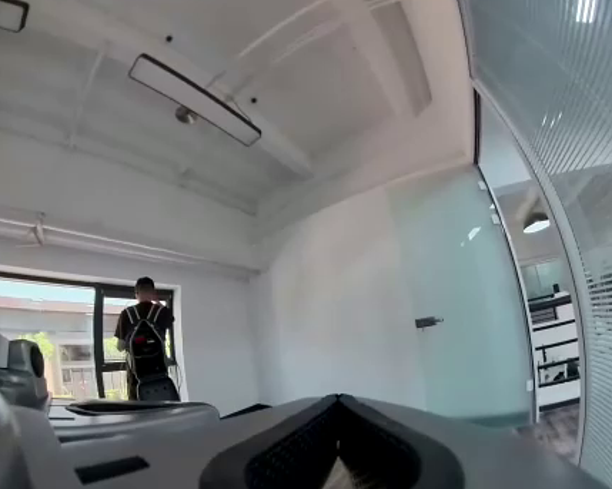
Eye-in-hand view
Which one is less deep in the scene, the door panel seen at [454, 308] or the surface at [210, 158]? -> The nearer one is the door panel seen at [454, 308].
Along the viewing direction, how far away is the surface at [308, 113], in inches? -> It's 97.5 inches away.
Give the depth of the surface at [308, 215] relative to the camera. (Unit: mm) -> The camera is 2818 millimeters from the surface at [308, 215].
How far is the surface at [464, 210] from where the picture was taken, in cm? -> Around 159.2 centimeters.
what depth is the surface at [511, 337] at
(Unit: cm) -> Approximately 108.7 centimeters.
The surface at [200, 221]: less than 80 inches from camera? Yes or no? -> no
